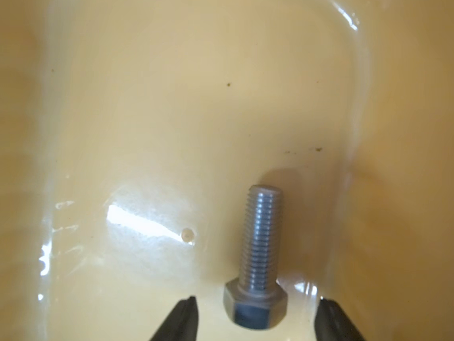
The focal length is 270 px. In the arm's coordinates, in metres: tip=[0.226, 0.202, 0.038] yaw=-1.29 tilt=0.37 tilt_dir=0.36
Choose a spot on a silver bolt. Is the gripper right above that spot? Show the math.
Silver bolt: at (254, 294)
Where the gripper would land: (256, 297)
Error right in the picture: about -0.001 m
Error up in the picture: about -0.001 m
Picture right, in the arm's axes = (cos(yaw), sin(yaw)) = (cos(-1.29), sin(-1.29)) = (0.277, -0.961)
Picture up, in the arm's axes = (-sin(yaw), cos(yaw)) = (0.961, 0.277)
Move = error right * picture right + error up * picture up = -0.001 * (0.277, -0.961) + (-0.001) * (0.961, 0.277) = (-0.001, 0.001) m
Goal = tip + move = (0.226, 0.202) + (-0.001, 0.001) = (0.225, 0.203) m
Length of the move = sqrt((-0.001)^2 + 0.001^2) = 0.001 m
Lined up (within 0.02 m)? 0.001 < 0.02, so yes
